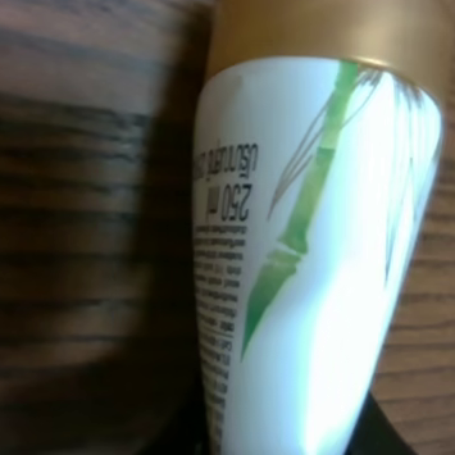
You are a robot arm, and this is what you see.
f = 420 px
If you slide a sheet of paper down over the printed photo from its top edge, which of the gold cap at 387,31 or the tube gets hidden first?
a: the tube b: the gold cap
b
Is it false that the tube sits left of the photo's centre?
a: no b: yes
b
